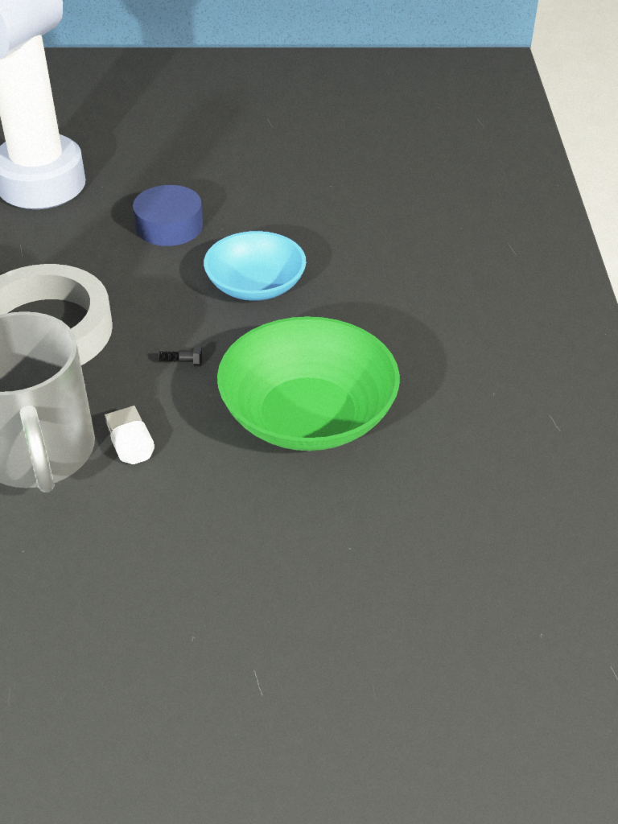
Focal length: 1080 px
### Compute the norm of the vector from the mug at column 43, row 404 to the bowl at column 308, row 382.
0.198 meters

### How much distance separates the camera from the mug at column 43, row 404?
0.660 meters

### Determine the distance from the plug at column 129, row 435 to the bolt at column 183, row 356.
0.093 meters

